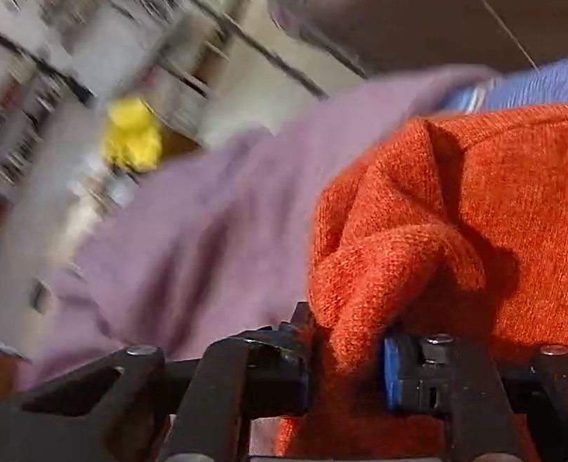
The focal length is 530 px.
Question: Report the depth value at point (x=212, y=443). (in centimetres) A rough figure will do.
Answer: Roughly 6 centimeters

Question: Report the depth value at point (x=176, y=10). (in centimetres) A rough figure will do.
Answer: Roughly 321 centimeters

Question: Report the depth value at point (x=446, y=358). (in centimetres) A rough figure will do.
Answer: Roughly 9 centimeters

